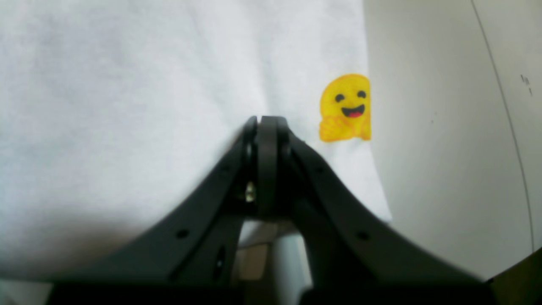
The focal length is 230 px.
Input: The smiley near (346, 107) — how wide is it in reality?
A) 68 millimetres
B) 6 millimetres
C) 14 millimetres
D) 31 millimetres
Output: D
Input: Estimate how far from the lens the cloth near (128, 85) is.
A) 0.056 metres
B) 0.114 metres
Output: B
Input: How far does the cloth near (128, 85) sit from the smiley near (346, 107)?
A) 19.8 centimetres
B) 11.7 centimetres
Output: B
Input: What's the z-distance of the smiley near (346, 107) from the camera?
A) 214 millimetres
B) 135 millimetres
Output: B
